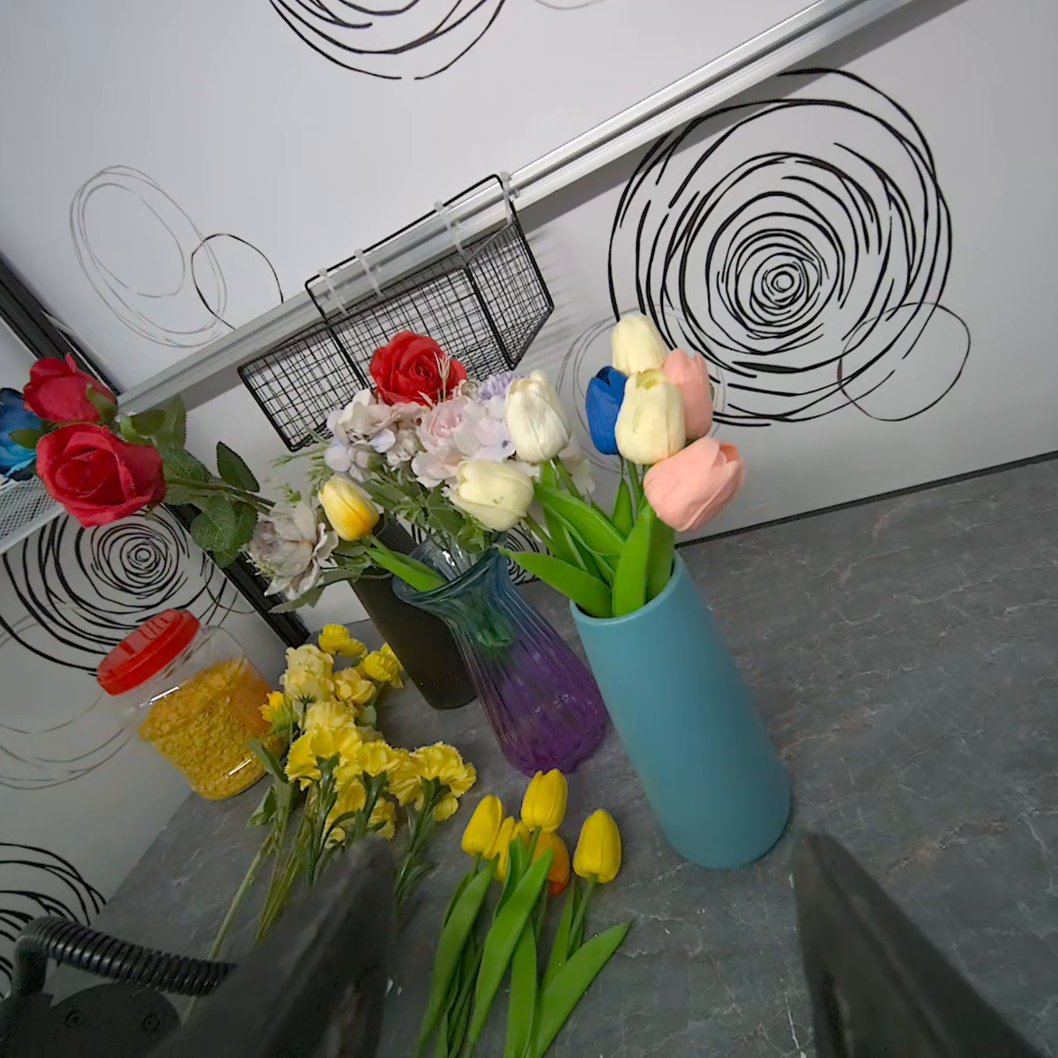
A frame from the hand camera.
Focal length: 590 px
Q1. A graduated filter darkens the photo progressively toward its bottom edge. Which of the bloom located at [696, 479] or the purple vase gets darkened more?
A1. the purple vase

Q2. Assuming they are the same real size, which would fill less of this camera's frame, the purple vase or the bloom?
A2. the purple vase

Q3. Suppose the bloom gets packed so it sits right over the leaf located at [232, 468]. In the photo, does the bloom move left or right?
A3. left

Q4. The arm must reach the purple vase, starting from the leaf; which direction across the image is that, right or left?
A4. right

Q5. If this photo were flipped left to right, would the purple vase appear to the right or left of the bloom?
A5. right

